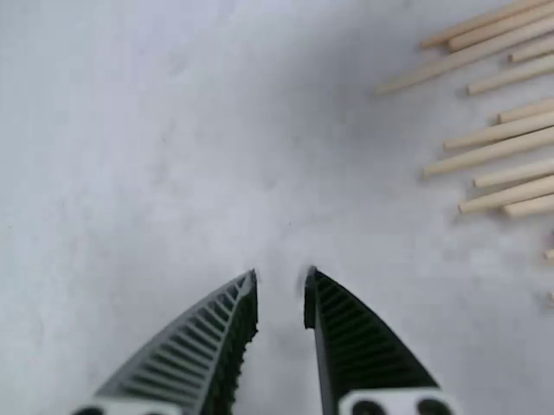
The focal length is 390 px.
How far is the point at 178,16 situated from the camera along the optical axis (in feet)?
0.725

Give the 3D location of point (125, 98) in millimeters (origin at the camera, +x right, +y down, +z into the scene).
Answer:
(-85, -62, 221)

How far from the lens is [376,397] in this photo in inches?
2.80

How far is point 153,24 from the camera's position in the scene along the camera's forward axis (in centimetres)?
22.7

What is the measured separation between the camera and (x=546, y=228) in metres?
0.147

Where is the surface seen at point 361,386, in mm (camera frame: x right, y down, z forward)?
(16, 34, 77)

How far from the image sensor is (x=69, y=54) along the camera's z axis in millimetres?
243

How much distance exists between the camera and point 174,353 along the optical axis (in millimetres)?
98

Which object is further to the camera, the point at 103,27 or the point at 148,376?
the point at 103,27

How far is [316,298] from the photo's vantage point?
116 mm

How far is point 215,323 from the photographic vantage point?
0.111 metres

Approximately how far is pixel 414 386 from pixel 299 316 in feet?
0.312

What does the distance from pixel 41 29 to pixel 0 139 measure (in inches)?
3.04

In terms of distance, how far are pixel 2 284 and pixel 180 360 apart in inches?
7.26

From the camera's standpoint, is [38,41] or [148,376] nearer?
[148,376]

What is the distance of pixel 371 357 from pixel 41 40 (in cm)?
28.1

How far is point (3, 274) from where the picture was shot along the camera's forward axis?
0.732 feet

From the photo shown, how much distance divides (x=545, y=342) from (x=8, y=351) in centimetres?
25.4

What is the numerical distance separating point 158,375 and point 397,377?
5.2 cm

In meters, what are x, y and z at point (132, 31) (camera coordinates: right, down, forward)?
(-0.085, -0.105, 0.231)
